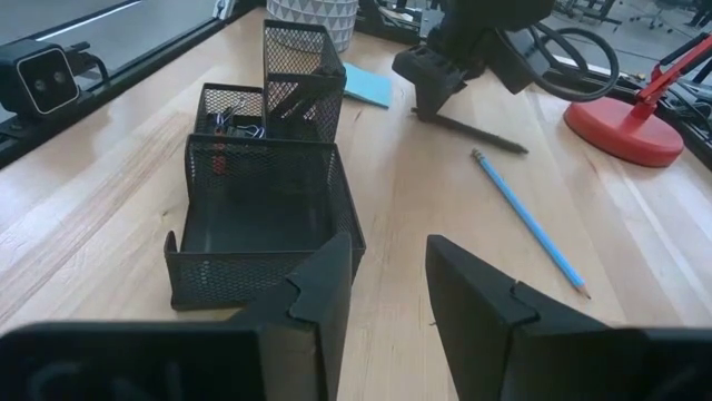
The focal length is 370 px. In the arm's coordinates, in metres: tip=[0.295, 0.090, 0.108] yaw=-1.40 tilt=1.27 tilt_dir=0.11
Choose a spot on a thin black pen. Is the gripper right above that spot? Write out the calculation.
Thin black pen: at (480, 133)
Where the gripper would land: below the picture
Gap right in the picture ≈ 0.157 m
Gap up in the picture ≈ 0.314 m
Picture right, in the arm's axes = (cos(yaw), sin(yaw)) = (cos(-1.40), sin(-1.40)) = (0.170, -0.985)
Picture up, in the arm's axes = (-sin(yaw), cos(yaw)) = (0.985, 0.170)
Move = gap right × picture right + gap up × picture up = 0.157 × (0.170, -0.985) + 0.314 × (0.985, 0.170) = (0.336, -0.101) m
Target = tip + move = (0.295, 0.090) + (0.336, -0.101) = (0.631, -0.011) m
Length of the move = √(0.336² + (-0.101)²) = 0.351 m
Lined up (within 0.02 m)? 0.351 ≥ 0.02, so no
